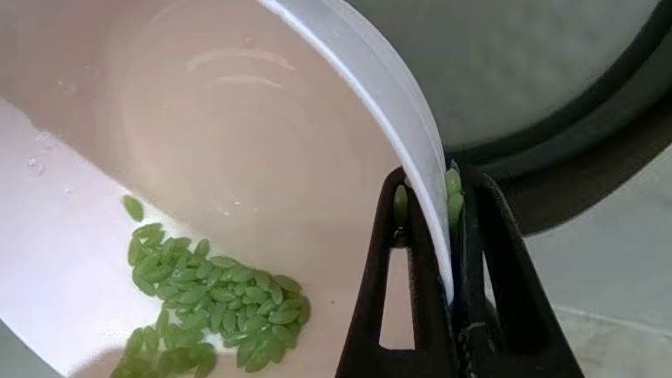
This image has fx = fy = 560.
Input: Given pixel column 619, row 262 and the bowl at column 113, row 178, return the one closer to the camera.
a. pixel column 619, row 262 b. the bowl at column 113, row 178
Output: b. the bowl at column 113, row 178
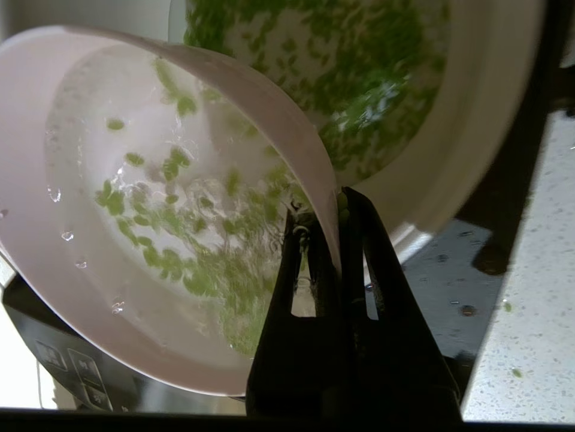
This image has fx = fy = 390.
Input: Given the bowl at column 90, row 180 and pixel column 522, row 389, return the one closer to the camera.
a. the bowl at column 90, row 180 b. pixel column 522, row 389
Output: a. the bowl at column 90, row 180
